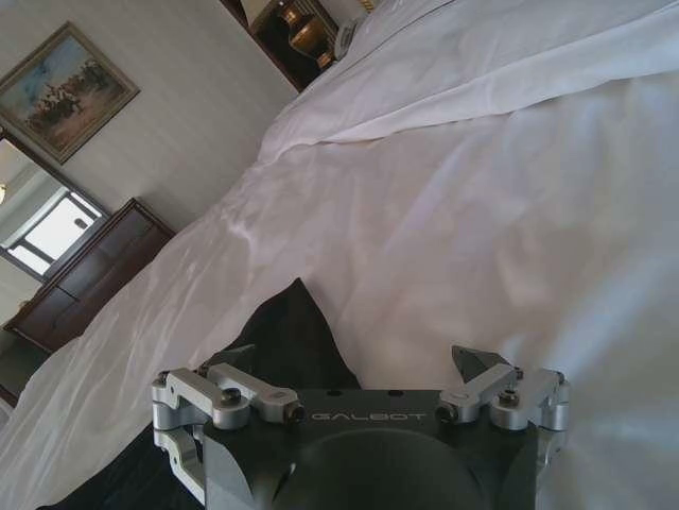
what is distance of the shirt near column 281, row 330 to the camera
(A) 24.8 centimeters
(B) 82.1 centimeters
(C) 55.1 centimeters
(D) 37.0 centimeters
D
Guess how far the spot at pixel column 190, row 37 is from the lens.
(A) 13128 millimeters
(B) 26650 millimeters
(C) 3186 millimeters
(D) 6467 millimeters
C
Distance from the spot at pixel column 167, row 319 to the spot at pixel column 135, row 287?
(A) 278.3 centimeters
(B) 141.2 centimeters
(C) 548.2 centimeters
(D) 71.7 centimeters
D
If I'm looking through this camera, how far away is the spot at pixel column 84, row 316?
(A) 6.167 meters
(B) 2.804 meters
B
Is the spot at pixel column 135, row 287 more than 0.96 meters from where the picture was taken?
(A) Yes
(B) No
A
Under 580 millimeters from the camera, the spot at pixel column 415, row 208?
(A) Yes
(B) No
A
